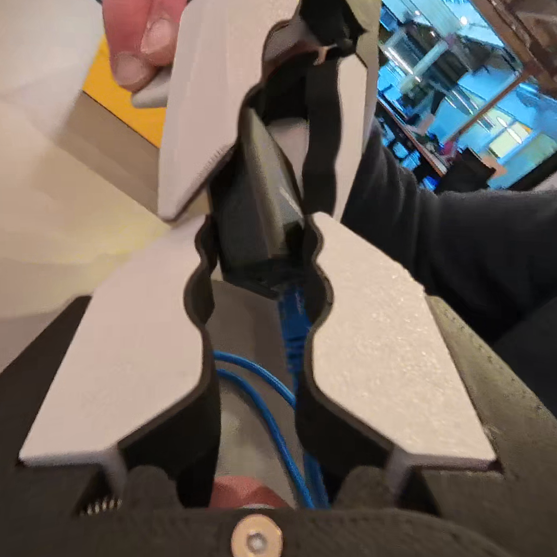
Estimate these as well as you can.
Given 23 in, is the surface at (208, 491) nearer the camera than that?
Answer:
Yes
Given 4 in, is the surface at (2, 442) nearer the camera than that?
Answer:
Yes
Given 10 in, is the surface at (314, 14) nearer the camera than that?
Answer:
Yes
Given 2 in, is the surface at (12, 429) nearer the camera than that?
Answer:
No
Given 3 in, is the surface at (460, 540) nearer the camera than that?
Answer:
Yes
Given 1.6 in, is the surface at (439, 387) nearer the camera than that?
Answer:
No
